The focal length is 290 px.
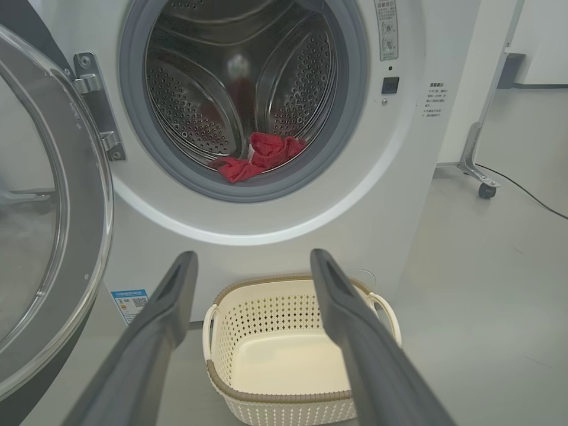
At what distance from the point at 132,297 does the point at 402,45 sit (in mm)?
599

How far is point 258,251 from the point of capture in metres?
0.519

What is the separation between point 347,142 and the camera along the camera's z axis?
448 mm

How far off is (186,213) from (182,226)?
2.4cm

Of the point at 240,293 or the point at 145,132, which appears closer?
the point at 145,132

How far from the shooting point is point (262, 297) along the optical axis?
1.846ft

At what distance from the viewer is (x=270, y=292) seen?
0.559 m

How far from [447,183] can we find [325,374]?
102.6 centimetres

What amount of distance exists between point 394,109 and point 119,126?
1.270 ft

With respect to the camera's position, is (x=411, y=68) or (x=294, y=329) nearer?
(x=411, y=68)

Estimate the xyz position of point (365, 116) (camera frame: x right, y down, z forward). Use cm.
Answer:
(11.4, -13.6, 43.0)

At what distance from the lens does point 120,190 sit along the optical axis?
1.352 ft

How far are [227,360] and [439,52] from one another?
1.862ft

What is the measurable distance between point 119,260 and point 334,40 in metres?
0.488

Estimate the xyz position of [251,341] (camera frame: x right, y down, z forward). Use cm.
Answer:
(-6.4, 26.0, 56.4)

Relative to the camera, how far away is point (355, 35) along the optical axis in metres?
0.376

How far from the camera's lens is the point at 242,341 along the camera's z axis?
0.559 m

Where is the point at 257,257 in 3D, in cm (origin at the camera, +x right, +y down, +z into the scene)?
(-4.9, 8.3, 52.7)

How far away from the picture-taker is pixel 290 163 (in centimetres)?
48.5

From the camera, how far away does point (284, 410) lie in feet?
1.254
